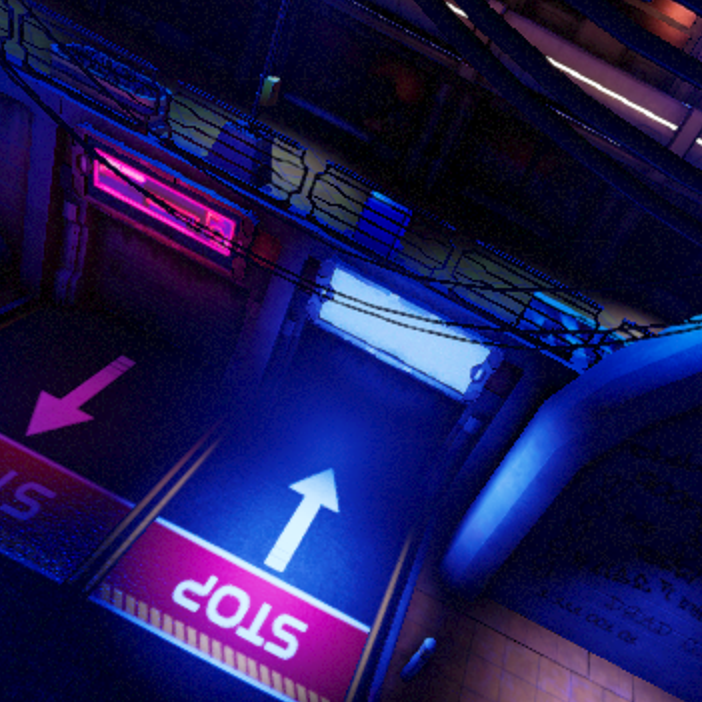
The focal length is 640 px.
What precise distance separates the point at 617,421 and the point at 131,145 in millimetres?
10020

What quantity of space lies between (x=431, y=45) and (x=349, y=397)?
849cm

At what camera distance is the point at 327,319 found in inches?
503

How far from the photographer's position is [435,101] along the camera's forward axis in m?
16.0

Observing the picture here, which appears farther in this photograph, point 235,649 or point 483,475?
point 483,475

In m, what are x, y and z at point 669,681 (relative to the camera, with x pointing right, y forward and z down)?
(6.44, 12.13, 6.66)

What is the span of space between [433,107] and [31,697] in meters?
14.3

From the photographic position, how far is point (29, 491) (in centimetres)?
1167

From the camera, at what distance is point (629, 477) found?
33.8ft

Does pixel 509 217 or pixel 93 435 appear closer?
pixel 93 435

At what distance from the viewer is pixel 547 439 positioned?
406 inches

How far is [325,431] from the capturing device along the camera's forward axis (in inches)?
599

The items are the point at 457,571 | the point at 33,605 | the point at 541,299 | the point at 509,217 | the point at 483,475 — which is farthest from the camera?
the point at 509,217

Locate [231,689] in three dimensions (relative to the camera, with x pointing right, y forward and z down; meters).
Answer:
(-1.77, 10.10, 5.20)

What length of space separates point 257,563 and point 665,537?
7.32 meters

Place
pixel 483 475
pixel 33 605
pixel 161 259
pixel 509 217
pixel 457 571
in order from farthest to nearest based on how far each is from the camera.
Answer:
pixel 509 217 → pixel 161 259 → pixel 483 475 → pixel 457 571 → pixel 33 605

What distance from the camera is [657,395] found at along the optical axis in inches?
359

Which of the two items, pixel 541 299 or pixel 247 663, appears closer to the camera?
pixel 247 663

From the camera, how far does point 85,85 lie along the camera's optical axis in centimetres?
1258

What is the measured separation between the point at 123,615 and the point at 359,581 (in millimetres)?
4135

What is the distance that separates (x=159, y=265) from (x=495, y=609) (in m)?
10.3

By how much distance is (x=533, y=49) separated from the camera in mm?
4968

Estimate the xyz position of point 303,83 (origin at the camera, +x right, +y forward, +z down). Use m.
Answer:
(-1.15, 17.44, -7.15)
